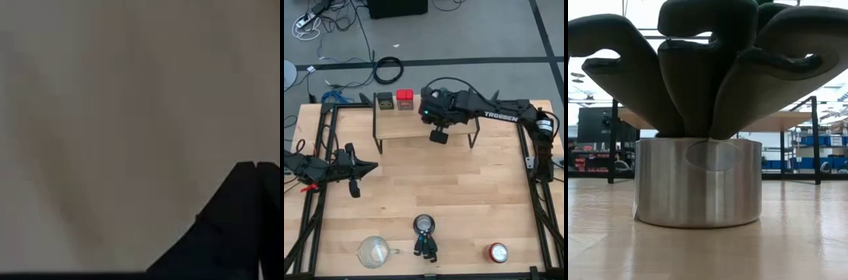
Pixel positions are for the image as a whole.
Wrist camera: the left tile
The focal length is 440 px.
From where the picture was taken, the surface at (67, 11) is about 5.3 inches away.
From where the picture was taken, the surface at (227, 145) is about 5.9 inches away.
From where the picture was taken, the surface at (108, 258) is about 5.5 inches away.
